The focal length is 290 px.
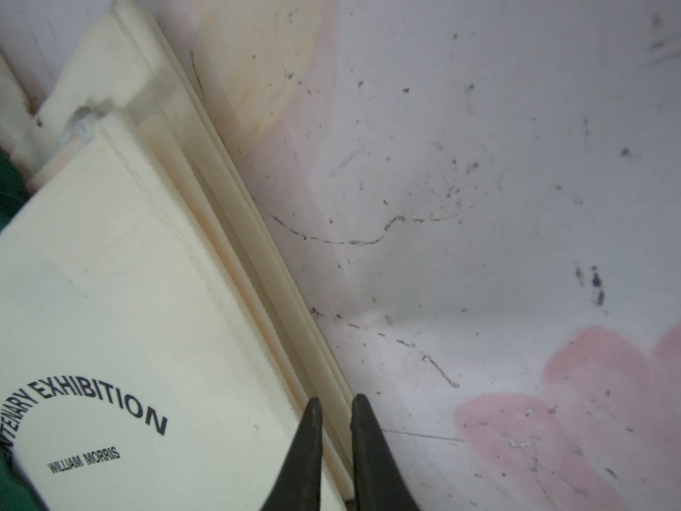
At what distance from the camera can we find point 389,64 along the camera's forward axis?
9.5 centimetres

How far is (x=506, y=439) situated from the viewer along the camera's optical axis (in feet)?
0.38

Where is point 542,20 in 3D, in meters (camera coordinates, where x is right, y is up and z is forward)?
(0.058, 0.063, 0.082)

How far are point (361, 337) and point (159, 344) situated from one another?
85 millimetres

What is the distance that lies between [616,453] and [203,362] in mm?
156

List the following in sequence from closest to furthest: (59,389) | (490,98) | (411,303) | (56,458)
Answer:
(490,98)
(411,303)
(59,389)
(56,458)

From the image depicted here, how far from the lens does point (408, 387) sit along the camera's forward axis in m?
0.12

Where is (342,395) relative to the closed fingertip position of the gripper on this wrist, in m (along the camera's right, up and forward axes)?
(0.002, -0.008, 0.030)

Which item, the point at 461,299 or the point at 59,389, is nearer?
the point at 461,299

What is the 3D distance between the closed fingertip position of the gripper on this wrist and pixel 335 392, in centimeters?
3.0

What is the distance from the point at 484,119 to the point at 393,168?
0.103 feet

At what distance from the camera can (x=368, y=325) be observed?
12.0 centimetres

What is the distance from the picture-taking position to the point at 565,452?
0.11 m

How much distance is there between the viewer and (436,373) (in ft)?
0.39

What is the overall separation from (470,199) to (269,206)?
77 millimetres

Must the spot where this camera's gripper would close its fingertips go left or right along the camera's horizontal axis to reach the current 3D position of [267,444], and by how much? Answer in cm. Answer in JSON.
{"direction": "left", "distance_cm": 2.9}

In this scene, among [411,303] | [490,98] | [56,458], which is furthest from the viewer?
[56,458]

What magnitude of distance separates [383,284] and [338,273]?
0.02 metres

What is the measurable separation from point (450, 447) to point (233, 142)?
150mm

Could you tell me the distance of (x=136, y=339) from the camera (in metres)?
0.12

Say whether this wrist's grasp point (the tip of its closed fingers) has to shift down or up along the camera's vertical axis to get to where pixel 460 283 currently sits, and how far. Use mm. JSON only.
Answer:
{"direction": "up", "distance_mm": 39}

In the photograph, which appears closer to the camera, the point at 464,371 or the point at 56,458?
the point at 464,371

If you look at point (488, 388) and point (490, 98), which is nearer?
point (490, 98)

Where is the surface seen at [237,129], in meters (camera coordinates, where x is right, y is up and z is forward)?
(-0.042, 0.048, 0.115)

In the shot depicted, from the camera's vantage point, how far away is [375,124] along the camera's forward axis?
0.10 m

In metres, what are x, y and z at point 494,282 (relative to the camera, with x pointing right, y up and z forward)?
(0.054, -0.009, 0.103)

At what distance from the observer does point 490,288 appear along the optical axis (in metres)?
0.10
